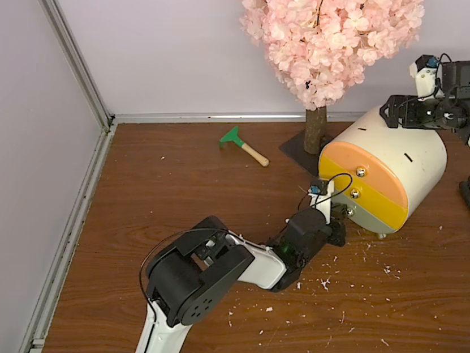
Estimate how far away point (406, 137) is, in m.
0.873
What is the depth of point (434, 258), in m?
0.951
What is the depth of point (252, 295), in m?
0.892
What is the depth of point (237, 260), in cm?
54.9
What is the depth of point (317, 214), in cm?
77.6
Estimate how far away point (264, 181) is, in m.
1.088
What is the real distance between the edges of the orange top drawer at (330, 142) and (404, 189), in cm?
19.3
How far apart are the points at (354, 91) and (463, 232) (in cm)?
44.1
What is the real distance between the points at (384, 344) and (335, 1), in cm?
66.3
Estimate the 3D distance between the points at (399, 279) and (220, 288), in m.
0.522
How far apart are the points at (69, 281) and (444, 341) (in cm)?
82.7
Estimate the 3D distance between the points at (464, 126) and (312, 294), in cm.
47.8
